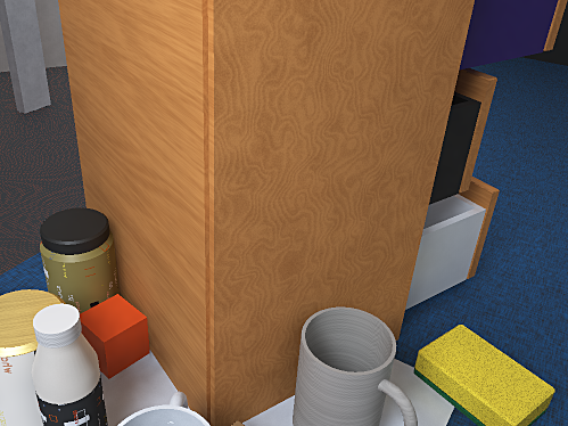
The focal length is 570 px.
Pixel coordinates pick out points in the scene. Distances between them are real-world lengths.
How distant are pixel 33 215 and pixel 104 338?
1.865 m

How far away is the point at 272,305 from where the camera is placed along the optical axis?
449mm

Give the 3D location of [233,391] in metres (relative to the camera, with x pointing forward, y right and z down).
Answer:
(0.472, -0.041, 0.147)

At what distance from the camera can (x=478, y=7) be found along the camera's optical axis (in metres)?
0.461

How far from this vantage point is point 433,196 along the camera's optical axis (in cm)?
55.1

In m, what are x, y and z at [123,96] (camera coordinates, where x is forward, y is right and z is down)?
(0.438, -0.124, -0.090)

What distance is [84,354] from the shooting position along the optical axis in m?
0.401

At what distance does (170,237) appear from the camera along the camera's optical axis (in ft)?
1.430

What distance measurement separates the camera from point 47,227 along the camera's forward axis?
1.730ft

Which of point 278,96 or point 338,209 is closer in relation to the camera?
point 278,96

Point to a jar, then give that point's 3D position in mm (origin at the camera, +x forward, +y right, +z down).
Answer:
(79, 257), at (520, -188, 41)

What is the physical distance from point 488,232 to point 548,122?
48.9 centimetres

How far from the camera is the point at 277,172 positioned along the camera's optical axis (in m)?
0.385

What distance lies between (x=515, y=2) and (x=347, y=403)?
0.358 metres

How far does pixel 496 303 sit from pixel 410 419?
0.285 m

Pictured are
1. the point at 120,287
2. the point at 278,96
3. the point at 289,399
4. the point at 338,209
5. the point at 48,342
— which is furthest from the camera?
the point at 120,287

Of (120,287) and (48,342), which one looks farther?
(120,287)

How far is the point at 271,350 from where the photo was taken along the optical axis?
47.6 cm

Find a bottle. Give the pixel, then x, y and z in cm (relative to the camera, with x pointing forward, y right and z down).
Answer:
(68,392), at (39.6, -15.0, 12.5)
